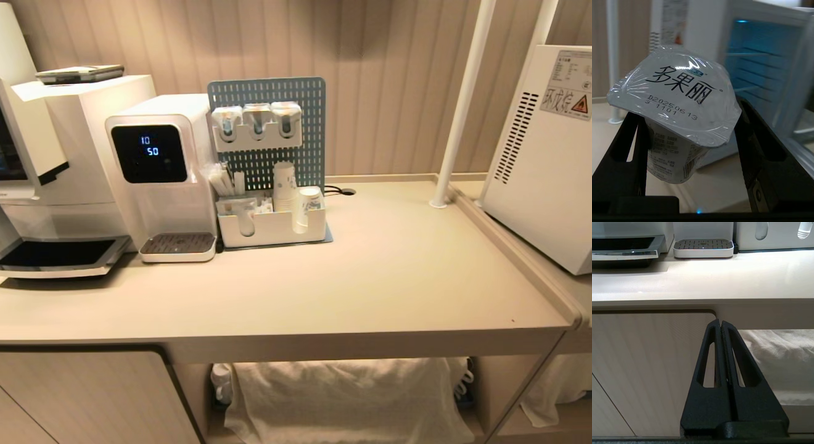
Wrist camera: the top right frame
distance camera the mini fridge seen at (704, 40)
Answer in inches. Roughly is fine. 19 inches.
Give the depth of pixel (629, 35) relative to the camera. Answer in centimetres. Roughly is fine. 84 centimetres.
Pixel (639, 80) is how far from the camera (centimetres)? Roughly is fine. 10 centimetres.
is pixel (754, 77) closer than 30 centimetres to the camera Nope.
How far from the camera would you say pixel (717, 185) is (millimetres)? 573 millimetres.
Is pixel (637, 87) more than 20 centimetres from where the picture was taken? Nope.
